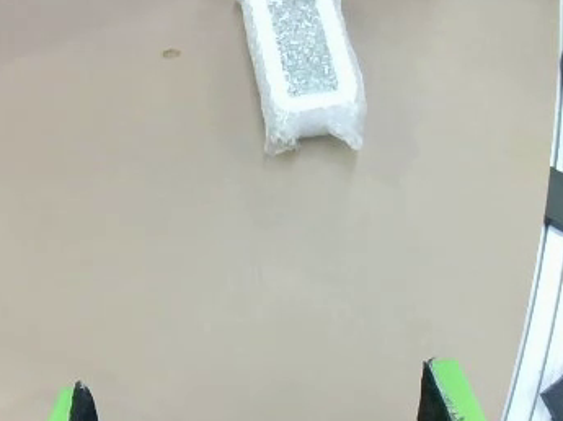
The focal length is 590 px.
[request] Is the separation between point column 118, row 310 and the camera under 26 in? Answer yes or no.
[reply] yes
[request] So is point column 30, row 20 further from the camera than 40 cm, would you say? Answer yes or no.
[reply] yes
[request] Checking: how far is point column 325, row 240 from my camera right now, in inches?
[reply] ~18.8 in
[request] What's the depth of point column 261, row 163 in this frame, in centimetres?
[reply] ~49.4 cm
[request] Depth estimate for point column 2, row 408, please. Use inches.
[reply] ~17.1 in
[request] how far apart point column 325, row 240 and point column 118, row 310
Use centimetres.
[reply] ~17.7 cm
